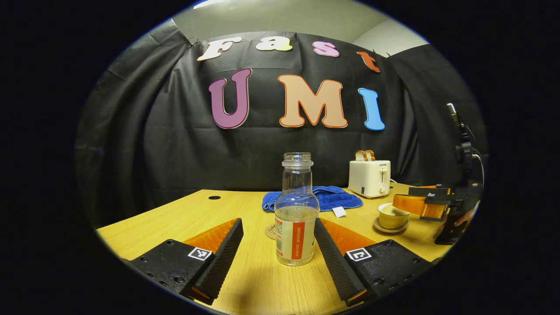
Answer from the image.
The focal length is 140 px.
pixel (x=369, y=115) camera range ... 619 millimetres
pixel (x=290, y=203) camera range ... 155 millimetres
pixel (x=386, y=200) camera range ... 379 millimetres
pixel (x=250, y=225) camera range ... 311 millimetres
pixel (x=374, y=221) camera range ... 232 millimetres
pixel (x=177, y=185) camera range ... 595 millimetres
